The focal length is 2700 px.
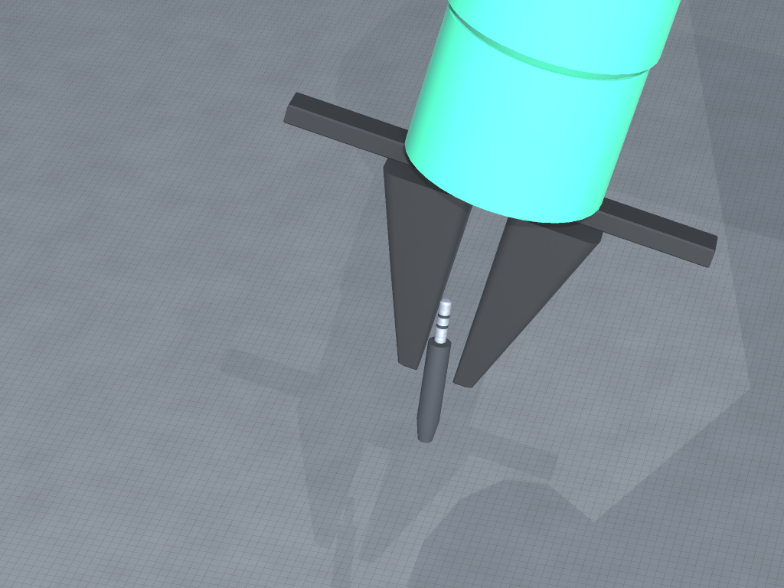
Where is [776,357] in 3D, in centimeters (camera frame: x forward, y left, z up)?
(288.5, -41.1, -6.8)

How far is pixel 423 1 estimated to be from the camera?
3.55m

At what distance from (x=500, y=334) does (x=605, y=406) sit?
203.7 cm

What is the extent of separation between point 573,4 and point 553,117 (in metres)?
0.03

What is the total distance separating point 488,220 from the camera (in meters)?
3.12

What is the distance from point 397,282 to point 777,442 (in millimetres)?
2017

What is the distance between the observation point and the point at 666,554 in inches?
103.30

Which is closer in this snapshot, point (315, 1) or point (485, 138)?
point (485, 138)

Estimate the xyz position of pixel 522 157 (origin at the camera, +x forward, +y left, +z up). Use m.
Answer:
(0.747, -0.036, 0.038)

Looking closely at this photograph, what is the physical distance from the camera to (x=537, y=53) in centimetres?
73.1

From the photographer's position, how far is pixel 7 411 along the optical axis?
283.3cm

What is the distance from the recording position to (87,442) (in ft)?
9.14

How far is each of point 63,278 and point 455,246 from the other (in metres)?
2.29

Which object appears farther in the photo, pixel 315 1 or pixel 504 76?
pixel 315 1

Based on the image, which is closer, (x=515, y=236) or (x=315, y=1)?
(x=515, y=236)

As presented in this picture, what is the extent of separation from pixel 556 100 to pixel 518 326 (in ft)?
0.27

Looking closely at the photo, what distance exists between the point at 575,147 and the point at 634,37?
3.6cm

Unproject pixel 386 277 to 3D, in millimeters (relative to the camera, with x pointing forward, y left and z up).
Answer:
(3024, 6, 18)

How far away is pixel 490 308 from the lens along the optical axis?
2.593 ft

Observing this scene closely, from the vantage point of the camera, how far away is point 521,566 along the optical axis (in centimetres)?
261.3

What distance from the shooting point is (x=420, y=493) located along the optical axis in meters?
2.71
